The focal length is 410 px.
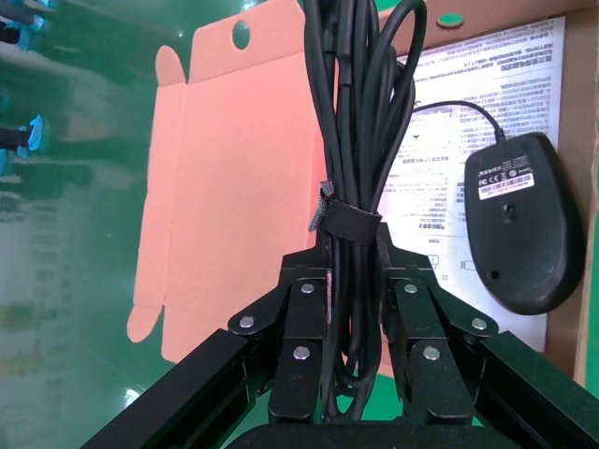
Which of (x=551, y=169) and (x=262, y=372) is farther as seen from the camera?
(x=551, y=169)

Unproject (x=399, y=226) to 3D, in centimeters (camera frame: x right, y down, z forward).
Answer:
(7.2, 0.2, 29.0)

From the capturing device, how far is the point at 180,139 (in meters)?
0.436

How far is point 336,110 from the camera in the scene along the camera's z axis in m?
0.143

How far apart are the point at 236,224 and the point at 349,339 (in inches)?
8.82

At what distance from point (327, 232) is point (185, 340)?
29.5 centimetres

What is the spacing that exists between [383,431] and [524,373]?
42 millimetres

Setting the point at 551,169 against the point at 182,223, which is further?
the point at 182,223

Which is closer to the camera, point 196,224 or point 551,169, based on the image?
point 551,169

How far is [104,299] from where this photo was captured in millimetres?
594

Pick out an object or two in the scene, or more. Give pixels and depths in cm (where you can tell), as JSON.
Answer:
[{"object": "data cable", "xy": [356, 112]}, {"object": "box floor", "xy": [571, 126], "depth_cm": 22.4}]

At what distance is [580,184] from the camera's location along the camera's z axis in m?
0.218

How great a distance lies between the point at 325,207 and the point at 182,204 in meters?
0.302

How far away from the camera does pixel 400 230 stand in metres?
0.289

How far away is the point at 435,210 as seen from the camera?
0.896ft

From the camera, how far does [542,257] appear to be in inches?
8.07

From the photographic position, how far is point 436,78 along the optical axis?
0.928 feet

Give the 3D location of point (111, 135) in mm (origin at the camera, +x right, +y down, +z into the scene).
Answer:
(-275, -132, 621)
